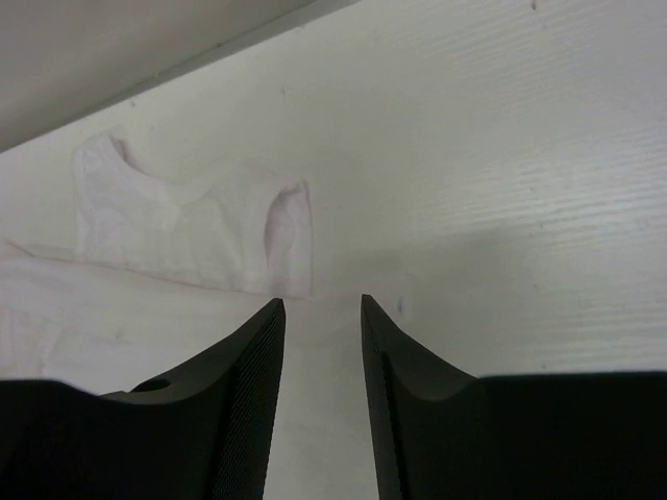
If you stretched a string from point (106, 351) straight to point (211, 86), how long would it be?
Approximately 200 mm

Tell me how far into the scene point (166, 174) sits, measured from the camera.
Approximately 272 mm

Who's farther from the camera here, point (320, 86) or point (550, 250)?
Point (320, 86)

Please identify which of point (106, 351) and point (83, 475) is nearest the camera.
Point (83, 475)

